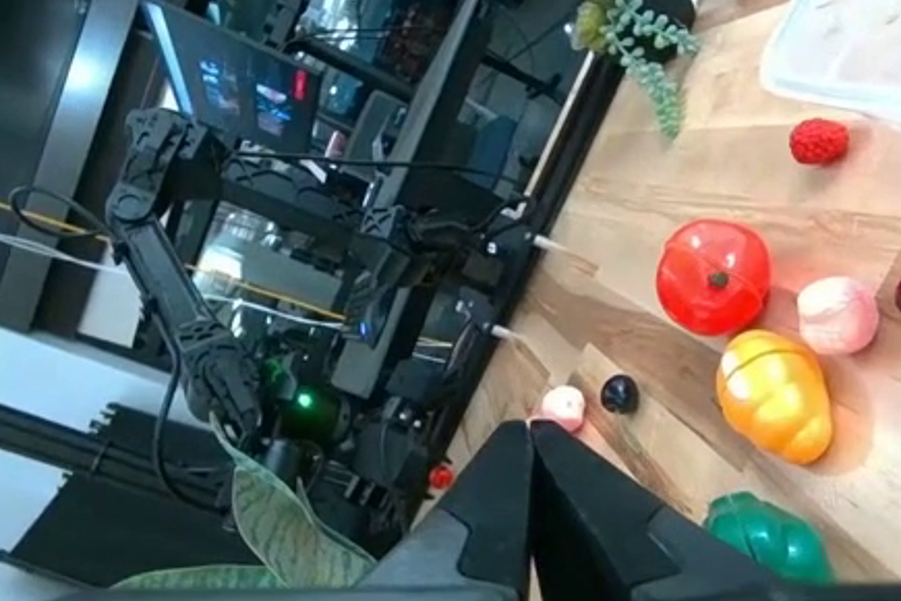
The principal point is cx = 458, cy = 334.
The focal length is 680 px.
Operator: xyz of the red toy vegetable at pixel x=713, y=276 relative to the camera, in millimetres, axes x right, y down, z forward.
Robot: (121, -28, 336)
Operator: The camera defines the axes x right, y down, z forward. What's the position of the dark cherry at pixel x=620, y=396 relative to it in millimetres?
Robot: (94, 41, 426)
